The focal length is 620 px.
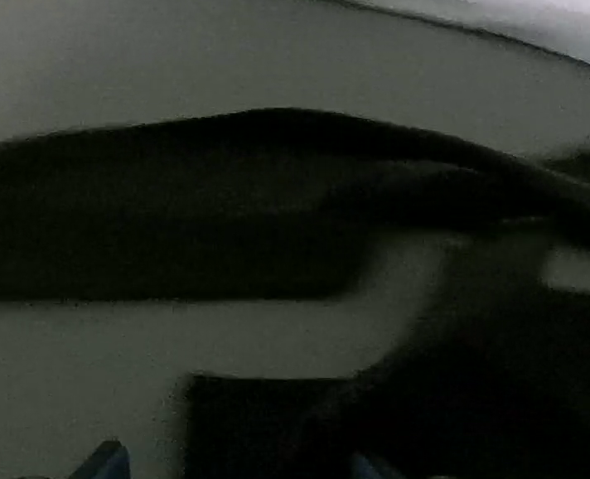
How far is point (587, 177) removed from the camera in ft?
1.141

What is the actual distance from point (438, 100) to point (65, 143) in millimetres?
237

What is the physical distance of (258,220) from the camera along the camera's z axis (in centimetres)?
29.1

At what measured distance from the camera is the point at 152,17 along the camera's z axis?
0.427m

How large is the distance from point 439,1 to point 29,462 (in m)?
0.473

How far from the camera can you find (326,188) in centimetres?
30.3

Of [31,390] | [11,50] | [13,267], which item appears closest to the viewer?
[31,390]

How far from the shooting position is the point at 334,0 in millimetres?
481

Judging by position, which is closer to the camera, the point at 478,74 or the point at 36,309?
the point at 36,309

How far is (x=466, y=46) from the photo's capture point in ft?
1.497

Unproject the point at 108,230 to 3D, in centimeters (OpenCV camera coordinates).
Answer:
(-8.7, -0.5, 27.8)

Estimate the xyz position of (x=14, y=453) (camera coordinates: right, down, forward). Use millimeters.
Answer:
(-105, 80, 203)

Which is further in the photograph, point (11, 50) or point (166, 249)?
point (11, 50)

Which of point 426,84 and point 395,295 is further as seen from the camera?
point 426,84

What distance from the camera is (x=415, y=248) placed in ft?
0.986

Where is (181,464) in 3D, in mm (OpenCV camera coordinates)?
(-41, 82, 209)

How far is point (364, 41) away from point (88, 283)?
0.930 feet

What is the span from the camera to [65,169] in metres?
0.298

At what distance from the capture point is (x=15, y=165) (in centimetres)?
29.4

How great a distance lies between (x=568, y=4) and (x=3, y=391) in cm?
52.1

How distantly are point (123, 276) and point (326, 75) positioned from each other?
207mm

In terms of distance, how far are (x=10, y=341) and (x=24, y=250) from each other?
0.157 ft

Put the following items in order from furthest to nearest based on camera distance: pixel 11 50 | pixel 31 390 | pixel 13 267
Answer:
pixel 11 50
pixel 13 267
pixel 31 390
